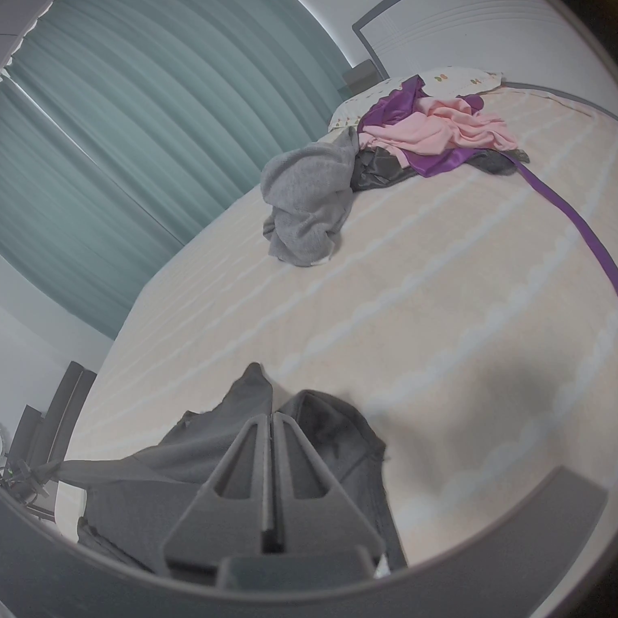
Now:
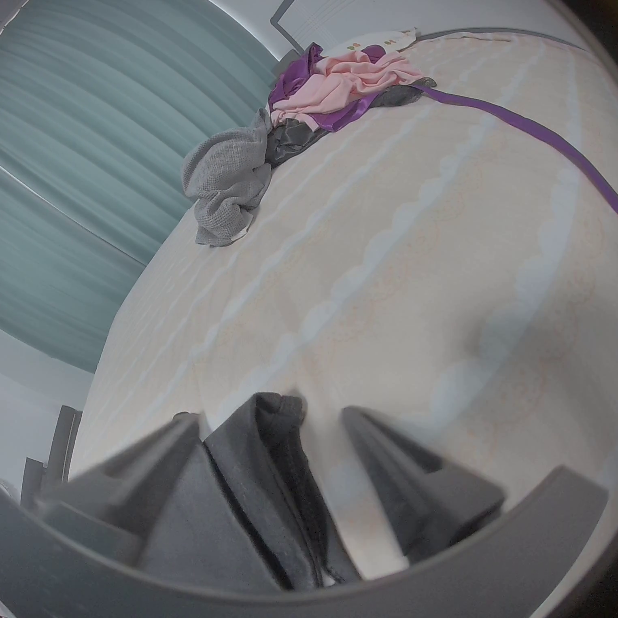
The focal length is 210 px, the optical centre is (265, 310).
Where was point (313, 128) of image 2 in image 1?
[403, 165]
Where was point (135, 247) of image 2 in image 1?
[175, 223]
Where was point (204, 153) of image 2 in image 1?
[292, 164]
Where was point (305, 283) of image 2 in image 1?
[402, 347]
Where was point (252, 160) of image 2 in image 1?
[340, 184]
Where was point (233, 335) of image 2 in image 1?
[321, 373]
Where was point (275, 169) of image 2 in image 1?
[357, 195]
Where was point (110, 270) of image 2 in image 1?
[146, 241]
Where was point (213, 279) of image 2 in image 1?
[289, 300]
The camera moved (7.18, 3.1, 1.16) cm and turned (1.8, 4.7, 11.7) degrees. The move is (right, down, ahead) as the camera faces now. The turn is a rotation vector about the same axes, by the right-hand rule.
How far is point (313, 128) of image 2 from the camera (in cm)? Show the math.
Same point in image 1: (403, 165)
Lens distortion: too large to triangulate
Depth by eye ~ 27.1 cm
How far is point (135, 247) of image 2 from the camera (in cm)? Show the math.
Same point in image 1: (175, 223)
Lens distortion: too large to triangulate
Depth by eye ~ 140.6 cm
